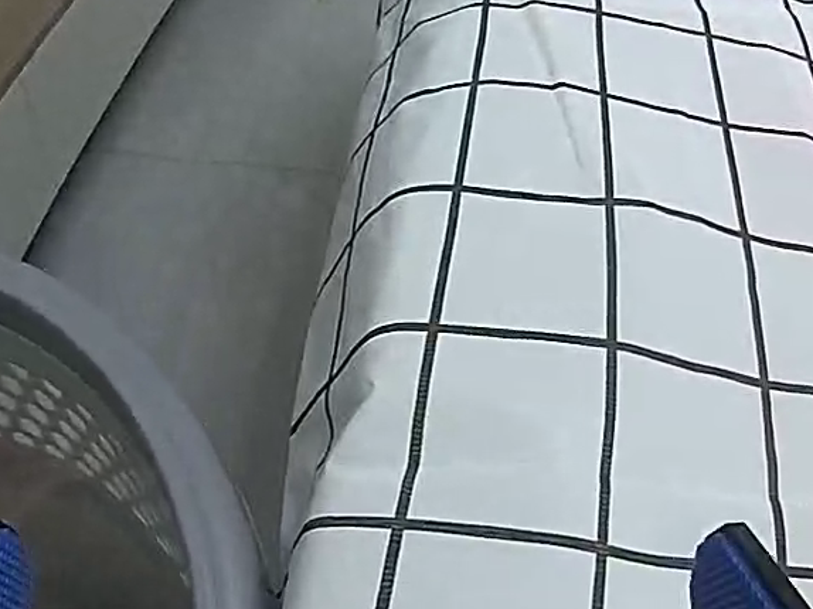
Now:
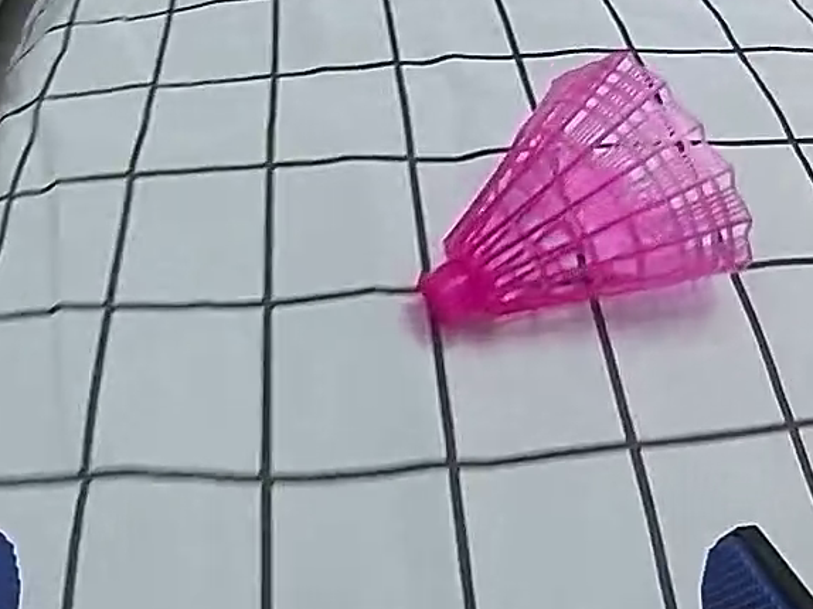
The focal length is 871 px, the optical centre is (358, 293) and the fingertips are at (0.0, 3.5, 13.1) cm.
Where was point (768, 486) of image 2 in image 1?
out of view
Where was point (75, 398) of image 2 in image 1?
[590, 146]
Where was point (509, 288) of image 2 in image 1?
out of view
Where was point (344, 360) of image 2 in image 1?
[786, 175]
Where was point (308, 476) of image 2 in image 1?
[773, 241]
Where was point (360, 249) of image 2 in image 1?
[785, 108]
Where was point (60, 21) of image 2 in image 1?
out of view
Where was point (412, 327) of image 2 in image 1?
out of view
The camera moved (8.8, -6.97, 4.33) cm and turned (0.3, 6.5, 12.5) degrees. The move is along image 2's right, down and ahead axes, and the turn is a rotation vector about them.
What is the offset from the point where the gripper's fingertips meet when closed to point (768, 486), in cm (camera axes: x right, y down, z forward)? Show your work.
Same point in image 1: out of view, so can't triangulate
Estimated depth ≈ 16.3 cm
Right of the camera ≈ 8.5 cm
Down from the camera ≈ 4.0 cm
From the fingertips = (right, down, depth) - fingertips = (8.5, 4.0, 16.3) - (0.0, 3.5, 13.1) = (8.5, 0.5, 3.2) cm
Between the fingers? no
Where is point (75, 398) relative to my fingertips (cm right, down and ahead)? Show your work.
Same point in image 1: (590, 146)
Lens distortion: small
Without the rotation = (590, 146) rotated by (-0.3, -6.5, -12.5) degrees = (452, 119)
Shift in x = 452 - 75 = 377 px
Pixels from centre = 452 - 358 = 94 px
Depth = (focal length · move right - pixels from centre · move ahead) / shift = (871 · 8.8 - 94 · 4.33) / 377 = (7664.8 - 407.02) / 377 = 7257.78 / 377 = 19.3 cm
Right of the camera ≈ -6.5 cm
Down from the camera ≈ 2.4 cm
From the fingertips = (right, down, depth) - fingertips = (-6.5, 2.4, 19.3) - (0.0, 3.5, 13.1) = (-6.5, -1.1, 6.2) cm
Between the fingers? no
